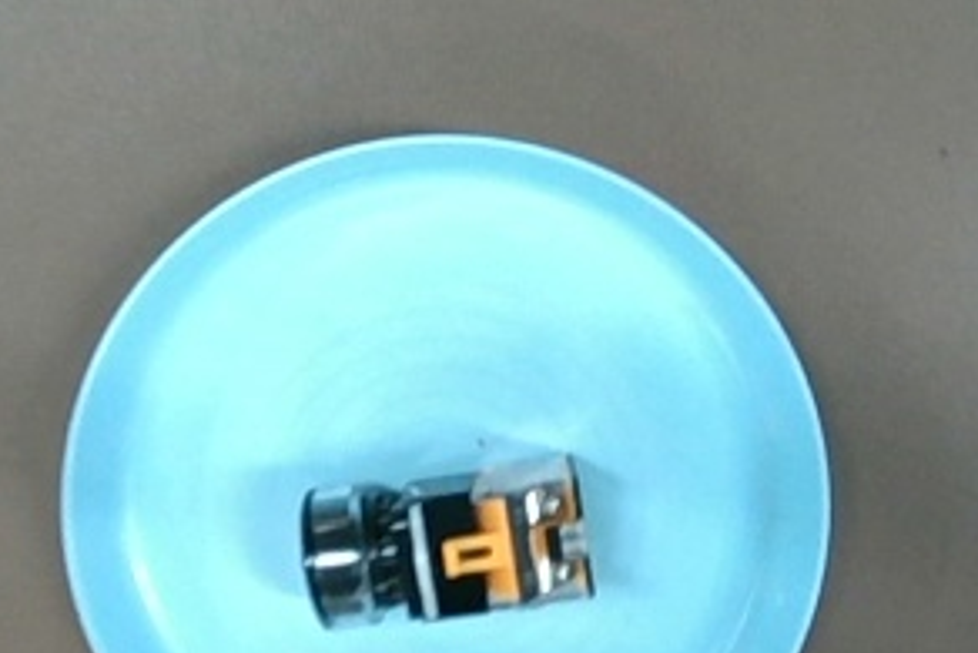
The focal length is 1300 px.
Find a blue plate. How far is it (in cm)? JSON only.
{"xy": [437, 303], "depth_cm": 31.9}
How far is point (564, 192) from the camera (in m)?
0.305
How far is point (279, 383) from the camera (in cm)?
32.6
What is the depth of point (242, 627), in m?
0.341
